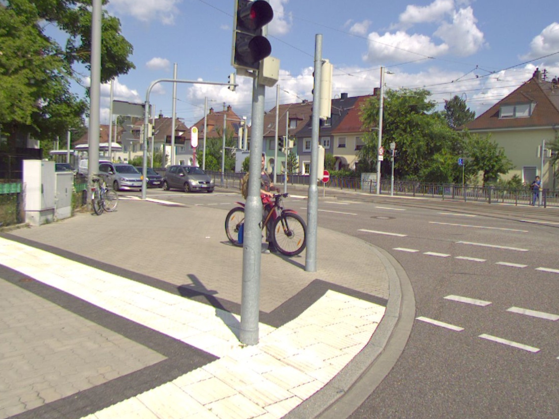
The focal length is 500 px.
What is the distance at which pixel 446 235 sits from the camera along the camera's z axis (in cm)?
1241

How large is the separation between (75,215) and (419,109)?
145 feet

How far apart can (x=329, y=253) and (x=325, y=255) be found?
250 mm

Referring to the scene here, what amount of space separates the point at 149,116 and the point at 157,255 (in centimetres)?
1496

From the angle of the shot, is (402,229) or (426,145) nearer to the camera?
(402,229)

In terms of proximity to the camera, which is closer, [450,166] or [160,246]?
[160,246]

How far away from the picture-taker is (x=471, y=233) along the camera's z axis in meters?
12.7

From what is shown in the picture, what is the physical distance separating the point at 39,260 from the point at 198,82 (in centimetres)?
1732

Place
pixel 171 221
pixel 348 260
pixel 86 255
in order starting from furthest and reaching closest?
pixel 171 221, pixel 348 260, pixel 86 255

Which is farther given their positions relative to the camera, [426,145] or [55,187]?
[426,145]

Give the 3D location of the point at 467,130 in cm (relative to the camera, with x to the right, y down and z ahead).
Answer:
(1801, -739, 4846)

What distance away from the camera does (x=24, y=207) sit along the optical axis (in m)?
10.8

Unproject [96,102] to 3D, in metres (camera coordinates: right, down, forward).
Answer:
(-5.38, -3.02, 14.31)

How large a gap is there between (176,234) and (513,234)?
818 centimetres

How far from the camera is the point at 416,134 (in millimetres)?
46710

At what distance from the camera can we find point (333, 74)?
7.75m

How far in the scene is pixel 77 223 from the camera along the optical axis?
1127 centimetres

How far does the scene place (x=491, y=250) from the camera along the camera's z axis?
10.1 metres

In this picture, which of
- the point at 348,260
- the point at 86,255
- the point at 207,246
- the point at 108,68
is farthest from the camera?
the point at 108,68

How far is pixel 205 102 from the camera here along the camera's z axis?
5251cm

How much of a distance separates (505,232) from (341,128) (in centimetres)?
4715

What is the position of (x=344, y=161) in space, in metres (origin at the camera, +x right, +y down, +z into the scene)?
(7.52, -5.35, 58.14)

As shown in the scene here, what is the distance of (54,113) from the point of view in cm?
1662
